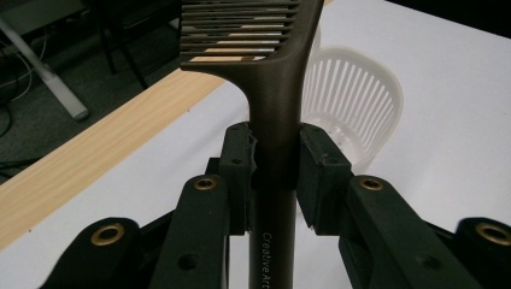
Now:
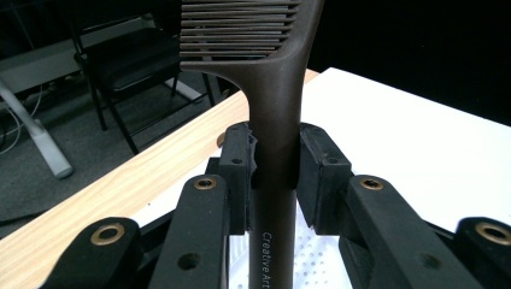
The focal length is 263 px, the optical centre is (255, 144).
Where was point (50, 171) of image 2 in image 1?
[67, 114]
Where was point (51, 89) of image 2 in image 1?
[53, 33]
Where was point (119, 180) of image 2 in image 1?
[156, 95]
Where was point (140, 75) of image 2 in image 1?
[148, 11]
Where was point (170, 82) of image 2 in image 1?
[175, 24]
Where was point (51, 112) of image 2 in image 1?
[58, 56]
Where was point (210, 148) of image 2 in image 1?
hidden
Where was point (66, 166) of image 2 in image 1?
[83, 109]
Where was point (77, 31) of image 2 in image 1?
out of view
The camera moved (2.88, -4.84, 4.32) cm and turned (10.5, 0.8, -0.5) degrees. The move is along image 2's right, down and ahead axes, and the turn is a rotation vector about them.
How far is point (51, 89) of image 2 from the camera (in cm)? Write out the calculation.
Match in image 1: (53, 33)
Lens distortion: small
Corrected for the turn = (53, 33) rotated by (-10.5, -0.8, 0.5) degrees = (60, 84)
Disparity in x = 60 - 51 = 9 px, too small to triangulate
Estimated depth ≈ 162.1 cm
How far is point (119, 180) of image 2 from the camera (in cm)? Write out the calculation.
Match in image 1: (156, 95)
Lens distortion: small
Corrected for the turn = (156, 95) rotated by (-10.5, -0.8, 0.5) degrees = (154, 143)
Disparity in y = 143 - 180 = -37 px
Pixels from centre = 143 - 144 = -1 px
Depth = (focal length · move down - pixels from centre · move ahead) / disparity = (263 · (-4.84) - (-1) · 4.32) / (-37) = (-1272.92 - (-4.32)) / (-37) = -1268.6 / (-37) = 34.3 cm
